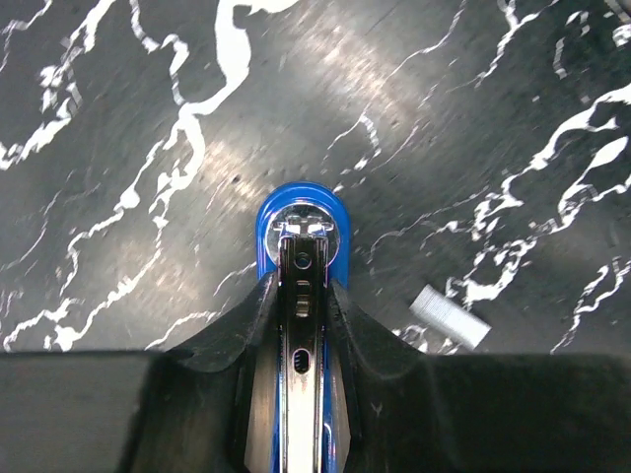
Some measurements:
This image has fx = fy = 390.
**how far away is the surface at (128, 291) from the camera in this shot
(in inches) Roughly is fine. Leave out the unit.**
6

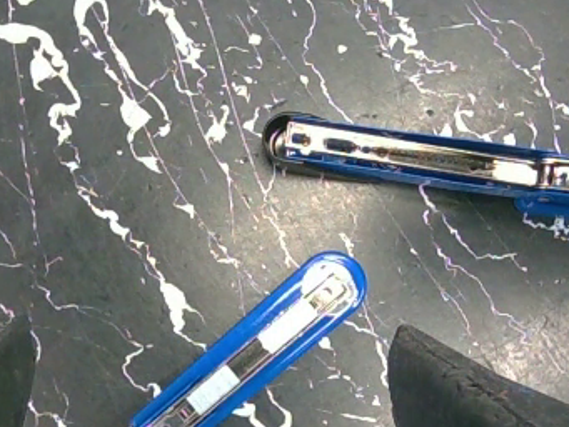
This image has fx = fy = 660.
**how far away is the surface at (112, 200) from the camera in this shot
(in inches) Roughly is fine. Leave out the unit.**
14

